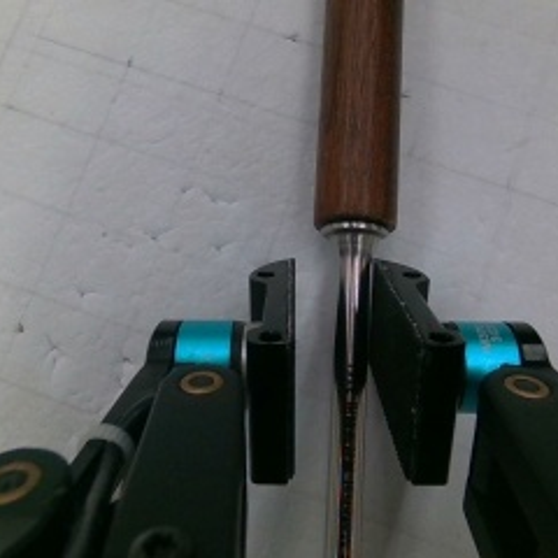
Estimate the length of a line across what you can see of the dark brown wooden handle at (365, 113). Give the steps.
Physical span ≈ 1.7 cm
Edges: (323, 112), (399, 115)
Apparent span = √((399 − 323)² + (115 − 112)²) = 76 px
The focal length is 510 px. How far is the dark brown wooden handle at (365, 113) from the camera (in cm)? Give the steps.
Depth = focal length × physical span / apparent span = 510 × 1.7 / 76 = 11.4 cm
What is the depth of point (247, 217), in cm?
11.6
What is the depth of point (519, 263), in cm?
11.4
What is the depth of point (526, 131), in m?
0.119
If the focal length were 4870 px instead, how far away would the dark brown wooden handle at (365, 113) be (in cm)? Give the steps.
Depth = focal length × physical span / apparent span = 4870 × 1.7 / 76 = 108.9 cm
